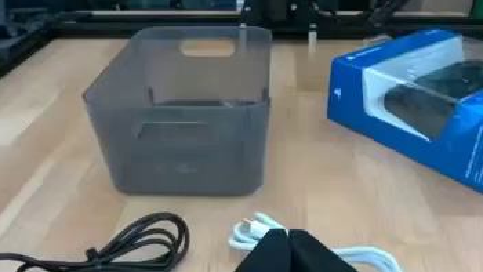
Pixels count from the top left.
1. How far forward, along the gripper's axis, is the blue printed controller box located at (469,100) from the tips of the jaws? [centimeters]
26.1
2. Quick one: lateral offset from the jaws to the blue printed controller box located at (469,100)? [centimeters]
right by 17.0
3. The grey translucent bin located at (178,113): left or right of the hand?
left
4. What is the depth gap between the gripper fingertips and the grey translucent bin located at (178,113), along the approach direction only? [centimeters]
21.6
